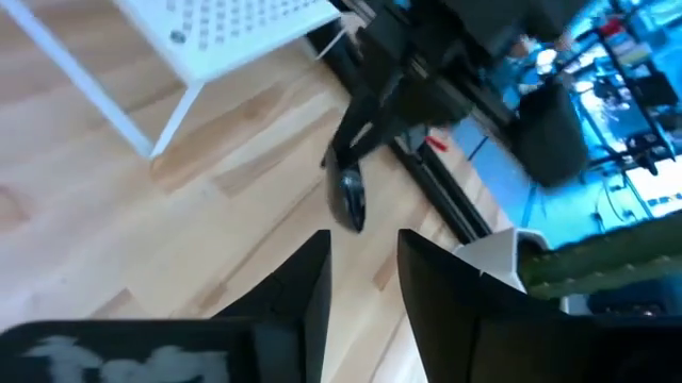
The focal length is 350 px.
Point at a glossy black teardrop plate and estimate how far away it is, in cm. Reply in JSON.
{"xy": [344, 184], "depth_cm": 20.2}
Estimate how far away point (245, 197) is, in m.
0.390
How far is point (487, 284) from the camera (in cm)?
7.0
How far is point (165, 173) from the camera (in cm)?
34.5
